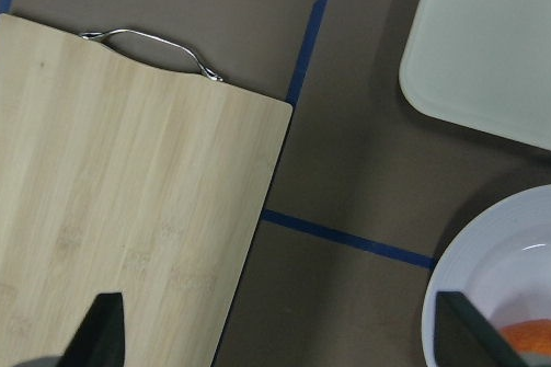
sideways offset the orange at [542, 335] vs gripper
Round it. 0.24 m to the right
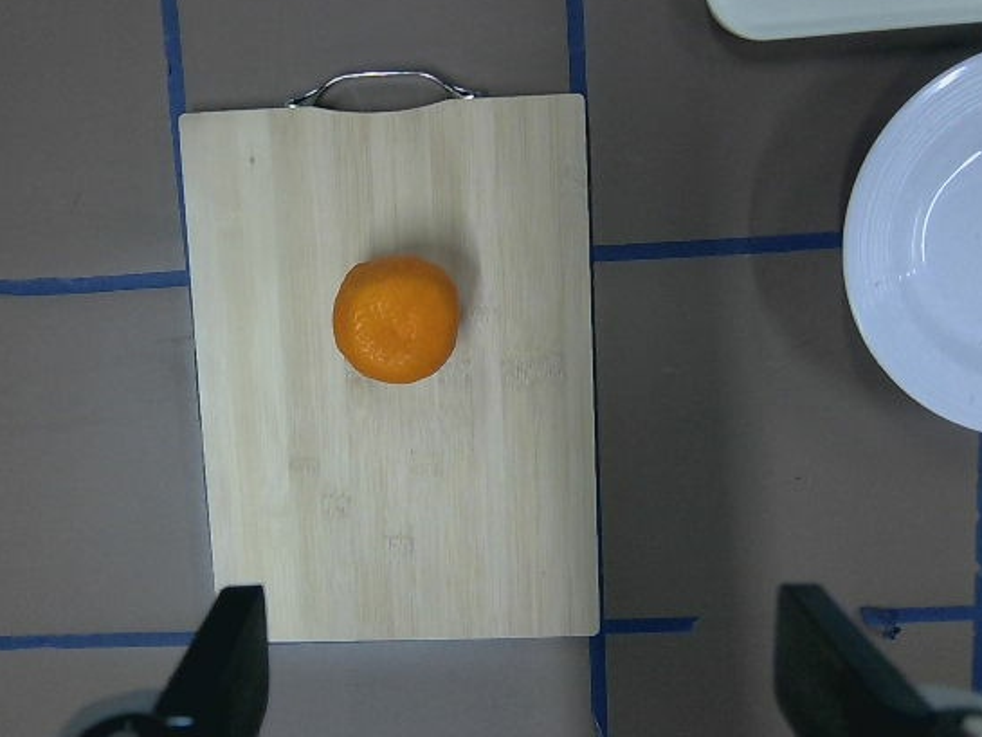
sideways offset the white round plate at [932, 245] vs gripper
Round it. 0.27 m to the right
